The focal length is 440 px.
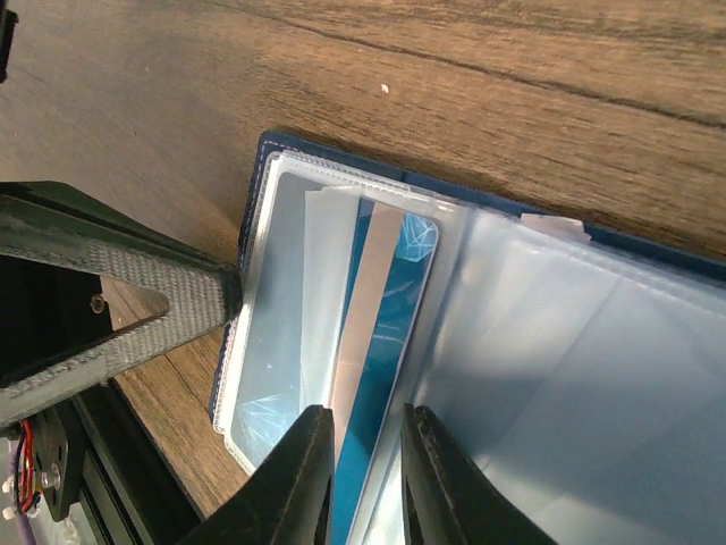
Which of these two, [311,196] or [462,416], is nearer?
[462,416]

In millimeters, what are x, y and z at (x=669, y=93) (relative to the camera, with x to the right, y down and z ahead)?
(50, -29, 71)

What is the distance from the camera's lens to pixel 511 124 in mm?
89

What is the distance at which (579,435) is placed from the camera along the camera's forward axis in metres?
0.075

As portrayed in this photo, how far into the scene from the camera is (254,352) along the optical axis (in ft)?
0.439

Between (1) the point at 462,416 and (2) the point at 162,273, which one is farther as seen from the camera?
(2) the point at 162,273

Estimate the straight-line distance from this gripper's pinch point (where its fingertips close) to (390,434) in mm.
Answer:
7

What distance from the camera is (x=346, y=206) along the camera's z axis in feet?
0.334

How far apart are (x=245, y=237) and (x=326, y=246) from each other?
42mm

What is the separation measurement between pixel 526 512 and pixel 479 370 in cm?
2.8

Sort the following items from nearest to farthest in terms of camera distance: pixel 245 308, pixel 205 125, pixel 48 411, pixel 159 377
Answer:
pixel 245 308
pixel 205 125
pixel 159 377
pixel 48 411

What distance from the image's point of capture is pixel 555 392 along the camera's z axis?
0.077m

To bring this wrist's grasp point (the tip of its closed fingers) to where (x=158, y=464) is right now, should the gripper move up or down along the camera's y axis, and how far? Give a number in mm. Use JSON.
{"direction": "down", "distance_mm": 60}

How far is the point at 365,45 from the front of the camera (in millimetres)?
112

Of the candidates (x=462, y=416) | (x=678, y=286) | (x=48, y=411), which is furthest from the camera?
(x=48, y=411)

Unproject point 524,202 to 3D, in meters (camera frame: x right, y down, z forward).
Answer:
(0.033, -0.014, 0.088)

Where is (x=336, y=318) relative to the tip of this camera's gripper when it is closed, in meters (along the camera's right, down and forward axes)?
(-0.007, -0.024, 0.010)

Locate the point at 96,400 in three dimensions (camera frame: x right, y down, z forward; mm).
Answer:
(-155, 75, 257)

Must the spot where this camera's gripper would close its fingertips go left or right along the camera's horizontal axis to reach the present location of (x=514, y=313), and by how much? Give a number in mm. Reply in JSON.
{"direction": "right", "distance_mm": 27}

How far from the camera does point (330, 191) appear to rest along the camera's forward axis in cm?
10.6

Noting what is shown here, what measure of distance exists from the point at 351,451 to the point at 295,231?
56 mm

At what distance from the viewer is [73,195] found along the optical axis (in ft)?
0.438

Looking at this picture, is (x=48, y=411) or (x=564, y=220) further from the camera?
(x=48, y=411)

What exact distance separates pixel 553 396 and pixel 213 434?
13.3cm

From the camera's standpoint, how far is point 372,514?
0.341 feet

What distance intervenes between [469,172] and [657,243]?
3.8cm

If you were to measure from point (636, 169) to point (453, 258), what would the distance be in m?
0.035
